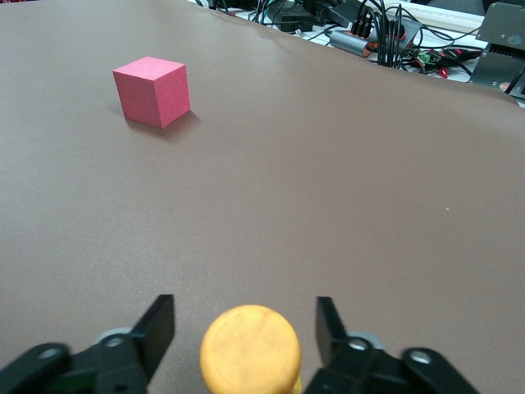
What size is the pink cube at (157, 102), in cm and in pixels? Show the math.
True size ~ 9.0 cm
Endpoints: (145, 58), (164, 127)
Apparent size = sqrt((164 - 145)**2 + (127 - 58)**2) = 72 px
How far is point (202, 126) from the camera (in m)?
0.39
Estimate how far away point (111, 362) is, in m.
0.10
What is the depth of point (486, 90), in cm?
50.9
